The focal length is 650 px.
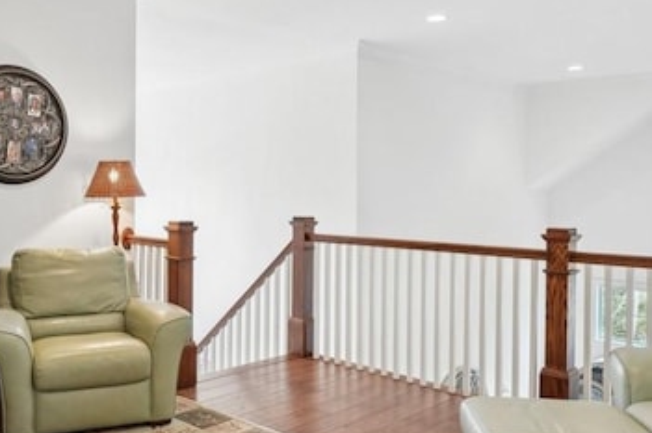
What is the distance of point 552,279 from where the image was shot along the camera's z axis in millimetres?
3746

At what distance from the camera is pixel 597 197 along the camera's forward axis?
324 inches

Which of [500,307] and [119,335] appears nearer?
[119,335]

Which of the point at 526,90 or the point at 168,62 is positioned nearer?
the point at 168,62

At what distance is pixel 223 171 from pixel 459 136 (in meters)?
2.55

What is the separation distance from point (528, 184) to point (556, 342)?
4789mm

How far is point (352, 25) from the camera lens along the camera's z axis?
512 cm

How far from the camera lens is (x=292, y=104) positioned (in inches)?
247

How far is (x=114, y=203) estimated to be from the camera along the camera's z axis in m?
4.02

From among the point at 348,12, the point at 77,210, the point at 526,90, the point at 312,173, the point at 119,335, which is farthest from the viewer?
the point at 526,90

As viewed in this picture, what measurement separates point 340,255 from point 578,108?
4.34 metres

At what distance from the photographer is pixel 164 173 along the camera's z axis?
7.52 m

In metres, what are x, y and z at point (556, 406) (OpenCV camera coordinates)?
(0.85, 0.70, 2.59)

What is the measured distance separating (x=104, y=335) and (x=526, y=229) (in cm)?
614

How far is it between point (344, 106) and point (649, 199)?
3.97 m

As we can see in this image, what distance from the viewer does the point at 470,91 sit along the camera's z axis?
7.33 meters

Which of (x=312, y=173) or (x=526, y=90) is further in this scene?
(x=526, y=90)

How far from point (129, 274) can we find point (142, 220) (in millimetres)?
4221

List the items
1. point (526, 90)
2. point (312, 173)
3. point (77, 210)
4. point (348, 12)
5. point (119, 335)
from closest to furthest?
point (119, 335)
point (77, 210)
point (348, 12)
point (312, 173)
point (526, 90)

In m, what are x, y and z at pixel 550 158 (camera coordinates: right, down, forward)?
(2.61, -0.69, 8.06)

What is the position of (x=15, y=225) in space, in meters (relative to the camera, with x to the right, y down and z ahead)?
(-1.84, 0.06, 3.68)

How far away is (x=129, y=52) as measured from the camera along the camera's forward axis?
4.19 meters

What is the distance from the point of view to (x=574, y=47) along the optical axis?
6.10 meters
